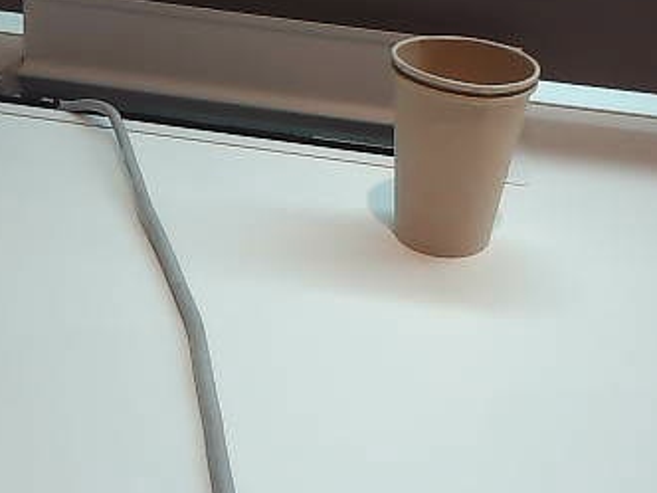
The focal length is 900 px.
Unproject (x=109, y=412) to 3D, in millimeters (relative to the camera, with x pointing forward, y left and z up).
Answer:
(351, 83, -64)

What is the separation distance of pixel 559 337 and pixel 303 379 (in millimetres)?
123

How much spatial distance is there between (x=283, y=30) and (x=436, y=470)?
0.405m

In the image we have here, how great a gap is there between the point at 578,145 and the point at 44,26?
0.403 metres

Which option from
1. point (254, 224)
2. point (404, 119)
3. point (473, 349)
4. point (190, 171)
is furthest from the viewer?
point (190, 171)

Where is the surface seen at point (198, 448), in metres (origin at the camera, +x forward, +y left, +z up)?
(0.336, 0.048, -0.074)

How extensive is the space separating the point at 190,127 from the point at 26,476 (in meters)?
0.330

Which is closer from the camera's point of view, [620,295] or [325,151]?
[620,295]

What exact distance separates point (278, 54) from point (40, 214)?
0.790 feet

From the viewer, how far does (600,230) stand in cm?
50.8

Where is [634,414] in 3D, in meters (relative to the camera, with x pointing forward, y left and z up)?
(0.364, -0.125, -0.069)

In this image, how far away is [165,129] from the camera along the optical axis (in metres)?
0.600

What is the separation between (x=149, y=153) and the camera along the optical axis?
1.856ft

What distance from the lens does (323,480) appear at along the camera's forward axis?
0.323m

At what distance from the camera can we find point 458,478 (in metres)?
0.327

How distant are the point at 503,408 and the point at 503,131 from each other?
0.460 feet

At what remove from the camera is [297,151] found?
58.3 centimetres

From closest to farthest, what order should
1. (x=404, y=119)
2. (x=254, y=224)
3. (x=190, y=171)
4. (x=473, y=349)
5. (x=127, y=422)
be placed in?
1. (x=127, y=422)
2. (x=473, y=349)
3. (x=404, y=119)
4. (x=254, y=224)
5. (x=190, y=171)

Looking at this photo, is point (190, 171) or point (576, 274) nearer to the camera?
point (576, 274)

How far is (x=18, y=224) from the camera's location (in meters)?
0.476

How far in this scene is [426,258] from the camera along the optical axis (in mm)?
468

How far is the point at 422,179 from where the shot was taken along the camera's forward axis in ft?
1.482
